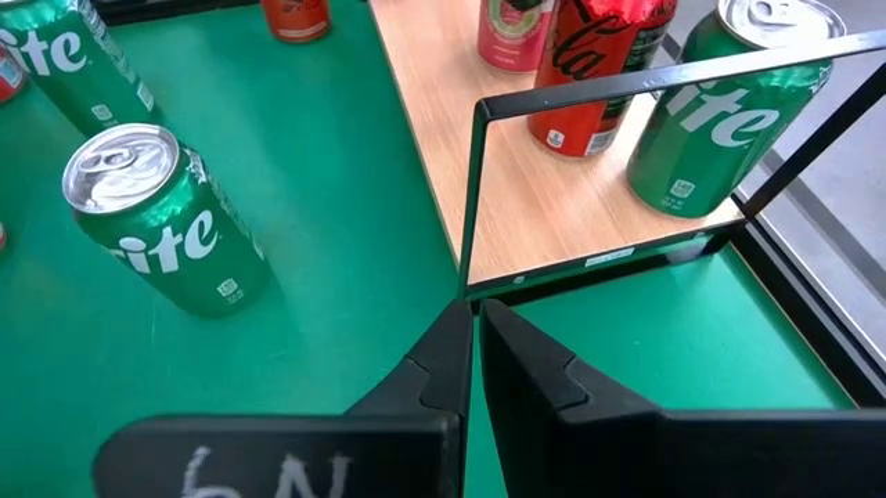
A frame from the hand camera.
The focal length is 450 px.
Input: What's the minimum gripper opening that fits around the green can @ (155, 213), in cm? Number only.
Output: 6.4
